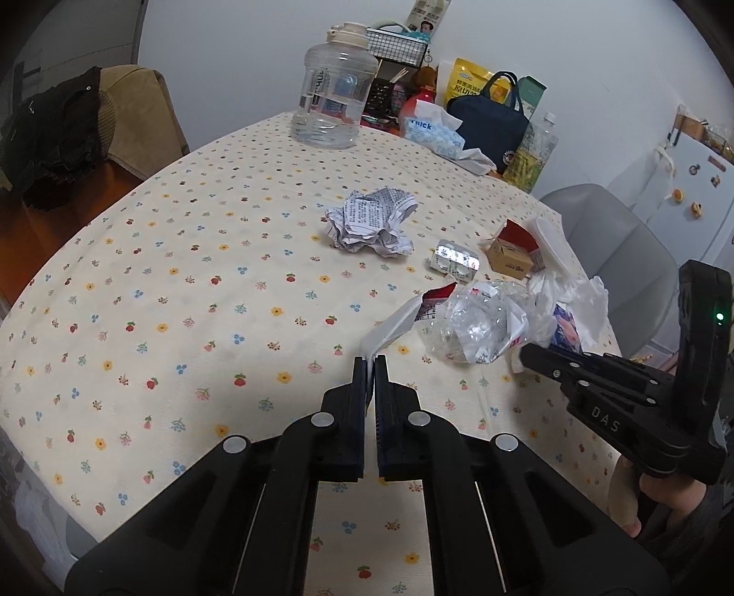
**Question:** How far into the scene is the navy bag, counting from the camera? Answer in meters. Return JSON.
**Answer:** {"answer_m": 0.578}

